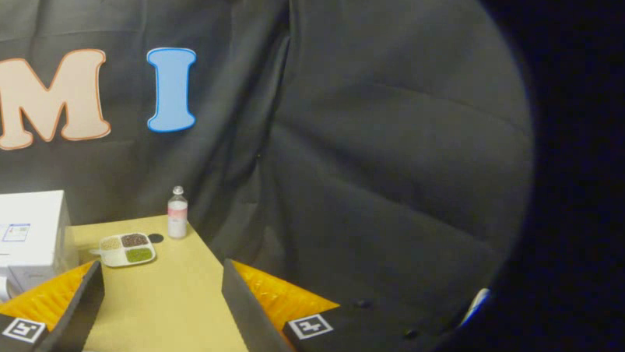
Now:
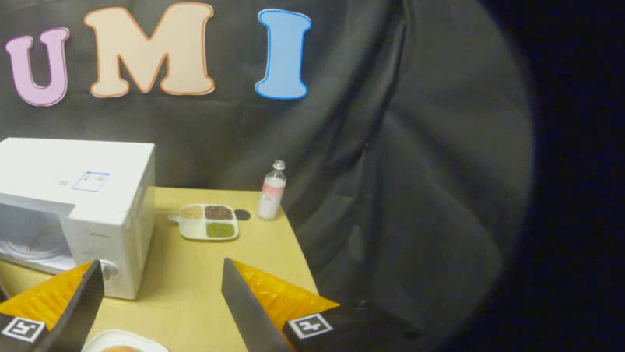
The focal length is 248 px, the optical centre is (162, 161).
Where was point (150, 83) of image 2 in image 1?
[52, 132]
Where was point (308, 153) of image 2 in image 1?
[204, 174]
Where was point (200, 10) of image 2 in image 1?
[93, 57]
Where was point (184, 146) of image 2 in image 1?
[91, 183]
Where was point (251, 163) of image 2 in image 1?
[154, 191]
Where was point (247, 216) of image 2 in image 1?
[161, 238]
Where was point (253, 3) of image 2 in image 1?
[143, 43]
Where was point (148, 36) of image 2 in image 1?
[46, 87]
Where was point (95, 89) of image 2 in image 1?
[1, 143]
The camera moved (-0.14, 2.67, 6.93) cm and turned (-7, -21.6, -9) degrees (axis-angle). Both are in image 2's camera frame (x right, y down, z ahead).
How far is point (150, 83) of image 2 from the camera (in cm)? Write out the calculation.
Same point in image 1: (52, 132)
Lens distortion: too large to triangulate
Depth ≈ 67.4 cm
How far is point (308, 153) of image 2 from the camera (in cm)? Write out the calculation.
Same point in image 1: (204, 174)
Lens distortion: too large to triangulate
Depth ≈ 67.7 cm
